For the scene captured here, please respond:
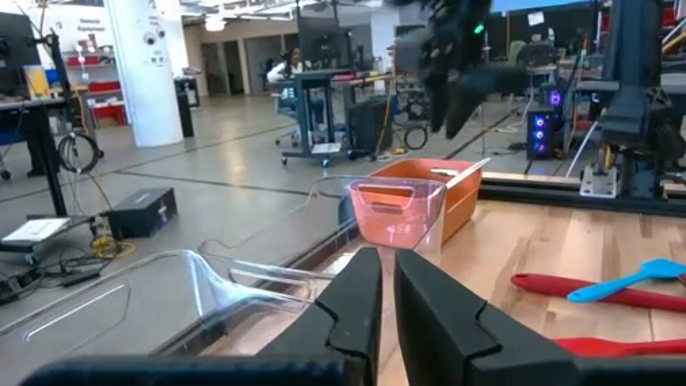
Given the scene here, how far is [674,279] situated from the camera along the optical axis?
36.5cm

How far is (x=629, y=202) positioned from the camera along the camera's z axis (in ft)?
1.642

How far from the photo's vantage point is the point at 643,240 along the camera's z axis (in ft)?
1.394

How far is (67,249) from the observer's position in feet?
7.468

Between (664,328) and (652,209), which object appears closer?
(664,328)

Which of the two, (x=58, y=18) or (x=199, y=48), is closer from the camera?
(x=58, y=18)

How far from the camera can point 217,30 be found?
4613mm

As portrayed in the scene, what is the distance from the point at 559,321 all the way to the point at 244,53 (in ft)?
15.667

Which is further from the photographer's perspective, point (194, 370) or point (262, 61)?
point (262, 61)

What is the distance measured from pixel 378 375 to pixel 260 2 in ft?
15.581

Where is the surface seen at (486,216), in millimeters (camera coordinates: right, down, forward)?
(168, 27, 515)

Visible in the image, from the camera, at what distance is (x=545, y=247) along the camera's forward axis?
437 mm

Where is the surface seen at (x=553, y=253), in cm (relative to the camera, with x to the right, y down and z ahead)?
(20.4, 5.9, 42.2)

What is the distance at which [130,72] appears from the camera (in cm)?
389.0

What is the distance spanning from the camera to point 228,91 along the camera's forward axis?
4838 millimetres

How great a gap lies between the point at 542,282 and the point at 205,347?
0.289 metres

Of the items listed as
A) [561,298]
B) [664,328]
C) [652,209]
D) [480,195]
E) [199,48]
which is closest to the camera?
[664,328]

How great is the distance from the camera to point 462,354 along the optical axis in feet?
0.199

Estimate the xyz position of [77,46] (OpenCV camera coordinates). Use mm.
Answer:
(-2526, -1395, 4151)

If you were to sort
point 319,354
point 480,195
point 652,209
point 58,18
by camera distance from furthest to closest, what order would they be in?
point 58,18
point 480,195
point 652,209
point 319,354

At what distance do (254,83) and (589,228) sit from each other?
4.625m

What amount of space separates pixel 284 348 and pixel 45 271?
8.101 feet

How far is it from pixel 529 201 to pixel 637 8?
29.8cm
